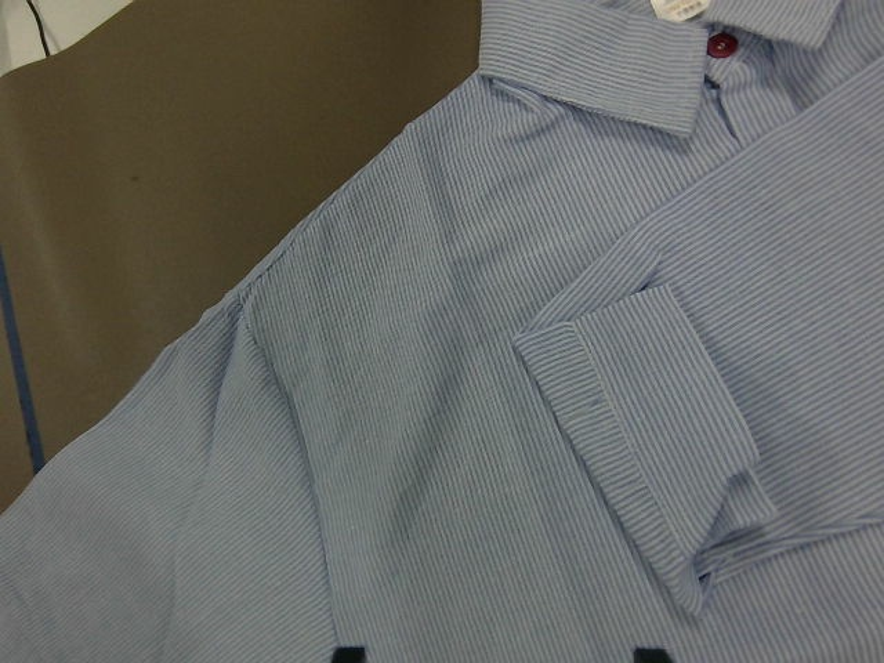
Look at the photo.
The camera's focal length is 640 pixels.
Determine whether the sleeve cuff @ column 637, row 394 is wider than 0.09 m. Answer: no
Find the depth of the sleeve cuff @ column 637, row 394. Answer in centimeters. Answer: 26.5
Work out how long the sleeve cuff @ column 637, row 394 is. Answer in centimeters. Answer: 10.4
